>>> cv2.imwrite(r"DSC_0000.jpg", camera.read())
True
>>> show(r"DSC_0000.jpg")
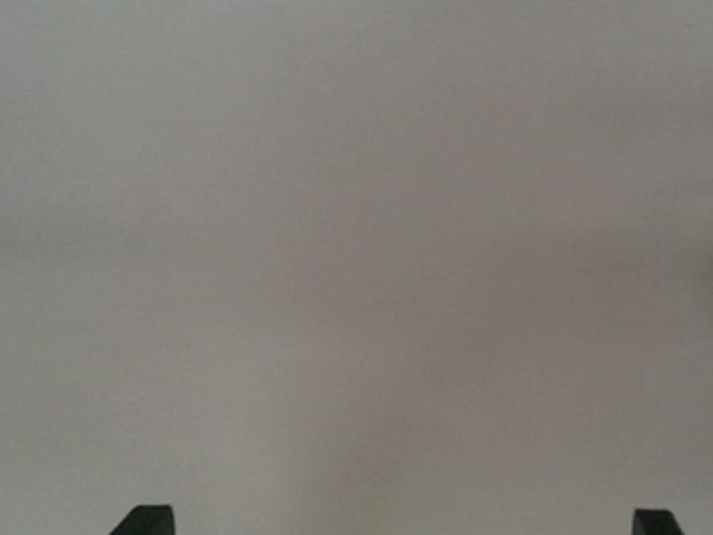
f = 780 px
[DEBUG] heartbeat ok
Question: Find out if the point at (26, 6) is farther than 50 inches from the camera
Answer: no

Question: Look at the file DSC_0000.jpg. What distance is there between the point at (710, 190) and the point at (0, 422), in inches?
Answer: 23 inches

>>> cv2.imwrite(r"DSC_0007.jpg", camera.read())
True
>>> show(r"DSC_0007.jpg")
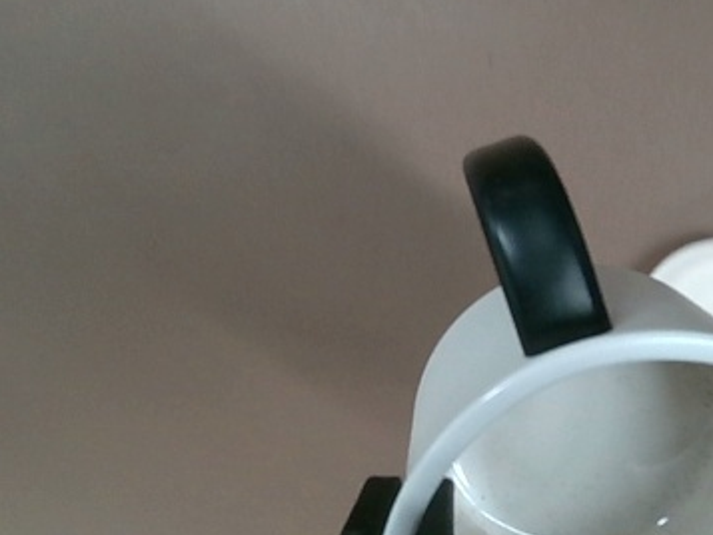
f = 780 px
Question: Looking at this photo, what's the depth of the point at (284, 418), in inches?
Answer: 14 inches

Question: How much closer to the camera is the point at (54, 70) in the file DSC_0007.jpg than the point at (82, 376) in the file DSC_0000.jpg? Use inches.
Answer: 11 inches

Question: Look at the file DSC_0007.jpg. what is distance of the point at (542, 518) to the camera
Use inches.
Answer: 8 inches

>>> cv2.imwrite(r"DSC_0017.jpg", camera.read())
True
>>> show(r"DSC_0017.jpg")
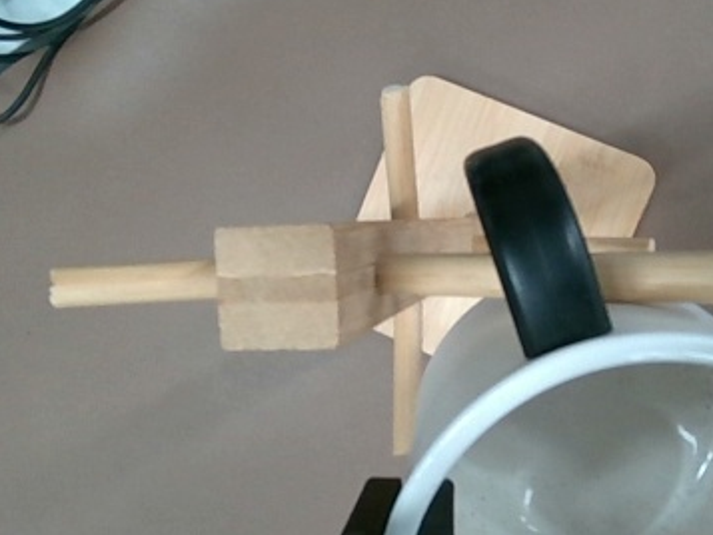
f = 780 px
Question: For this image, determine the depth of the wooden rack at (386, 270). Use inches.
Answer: 7 inches

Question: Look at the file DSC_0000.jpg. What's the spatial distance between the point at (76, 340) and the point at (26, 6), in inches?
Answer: 10 inches

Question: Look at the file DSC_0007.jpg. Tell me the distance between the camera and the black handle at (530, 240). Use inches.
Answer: 5 inches

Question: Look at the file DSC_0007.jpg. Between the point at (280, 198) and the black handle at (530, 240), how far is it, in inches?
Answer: 9 inches

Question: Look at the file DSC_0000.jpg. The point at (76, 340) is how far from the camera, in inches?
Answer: 25 inches

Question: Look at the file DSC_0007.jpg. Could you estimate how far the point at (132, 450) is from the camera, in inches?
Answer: 15 inches

